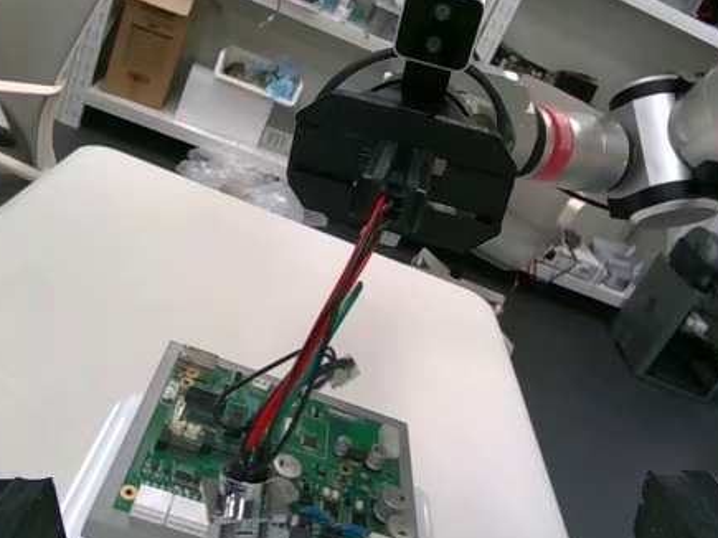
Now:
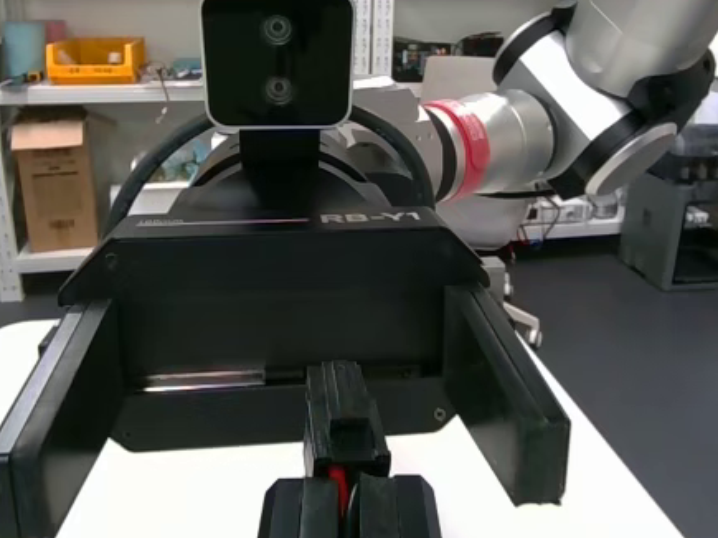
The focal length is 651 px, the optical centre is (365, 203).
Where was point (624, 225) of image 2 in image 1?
[628, 302]
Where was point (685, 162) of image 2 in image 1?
[709, 271]
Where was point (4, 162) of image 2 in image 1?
[112, 2]
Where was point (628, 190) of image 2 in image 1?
[645, 271]
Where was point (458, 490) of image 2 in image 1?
[412, 427]
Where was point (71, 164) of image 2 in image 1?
[169, 29]
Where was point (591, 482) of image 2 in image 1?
[517, 469]
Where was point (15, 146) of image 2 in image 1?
out of view
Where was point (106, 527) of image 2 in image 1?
[142, 329]
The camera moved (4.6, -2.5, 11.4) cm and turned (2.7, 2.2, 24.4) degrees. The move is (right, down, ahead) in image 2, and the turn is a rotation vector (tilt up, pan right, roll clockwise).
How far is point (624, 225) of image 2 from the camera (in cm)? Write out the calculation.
In image 1: (628, 302)
Lens distortion: small
With the camera's turn undone = (628, 302) rotated by (-2.7, -2.2, -24.4) degrees = (625, 219)
Parallax in y = 219 - 225 = -6 px, too small to triangulate
Depth by eye ≈ 304.9 cm
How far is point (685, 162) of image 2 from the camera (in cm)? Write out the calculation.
In image 1: (709, 271)
Lens distortion: small
With the camera's turn undone = (709, 271) rotated by (-2.7, -2.2, -24.4) degrees = (682, 159)
Parallax in x = 682 - 685 = -3 px, too small to triangulate
Depth by eye ≈ 272.9 cm
